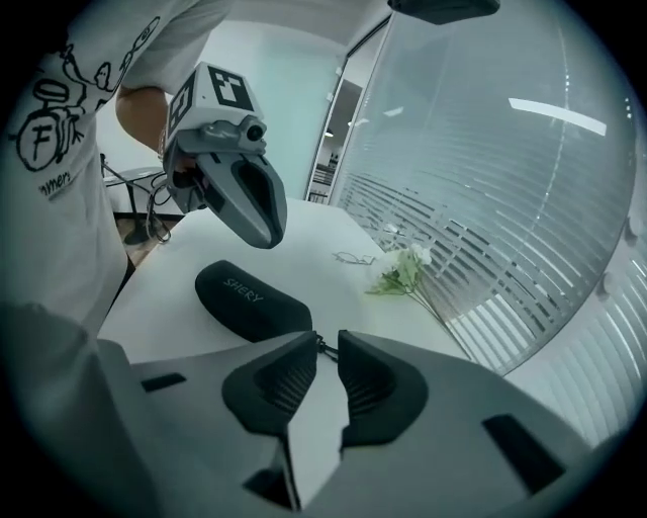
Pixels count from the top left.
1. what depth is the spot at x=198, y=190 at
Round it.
13 centimetres
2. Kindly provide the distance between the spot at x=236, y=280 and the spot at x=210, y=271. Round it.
4 centimetres
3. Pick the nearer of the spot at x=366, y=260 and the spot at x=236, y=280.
the spot at x=236, y=280
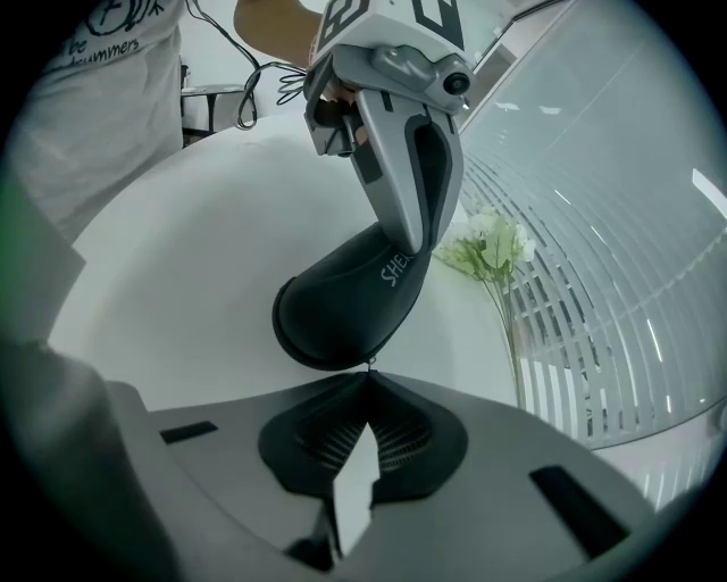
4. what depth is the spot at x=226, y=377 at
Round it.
8 centimetres
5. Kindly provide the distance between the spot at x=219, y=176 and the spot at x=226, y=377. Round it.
21 centimetres
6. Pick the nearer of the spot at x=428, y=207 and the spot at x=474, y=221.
the spot at x=428, y=207
